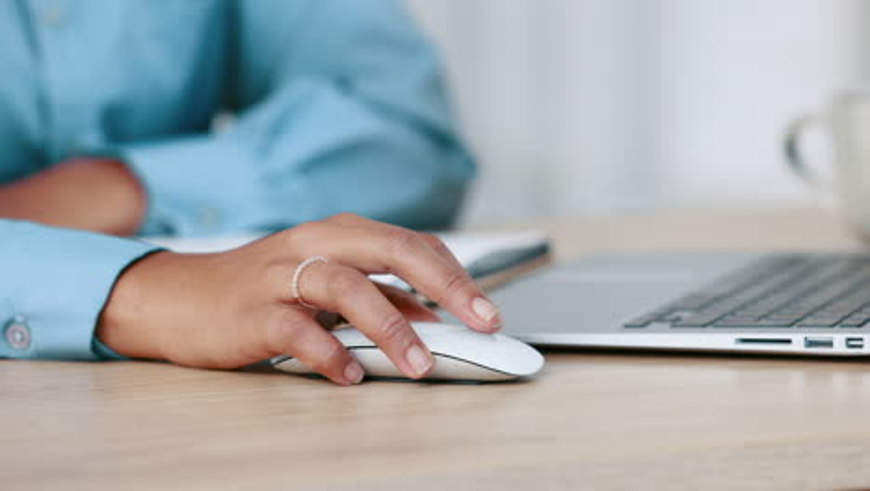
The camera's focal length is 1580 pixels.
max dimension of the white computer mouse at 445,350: 11.0 centimeters
